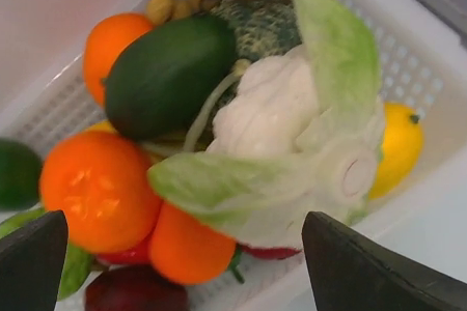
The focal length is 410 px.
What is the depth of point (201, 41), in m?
0.25
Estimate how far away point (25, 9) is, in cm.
26.5
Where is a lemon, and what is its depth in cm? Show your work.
Location: (404, 138)
Edges: (392, 188), (407, 107)
Size in the image = √((407 − 392)² + (188 − 107)²) = 82 px
Real size ≈ 5.5 cm
Distance = focal length × real size / size in the image = 410 × 5.5 / 82 = 27.5 cm
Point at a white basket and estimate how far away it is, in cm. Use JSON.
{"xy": [432, 74], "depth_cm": 25.8}
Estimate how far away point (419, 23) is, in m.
0.26
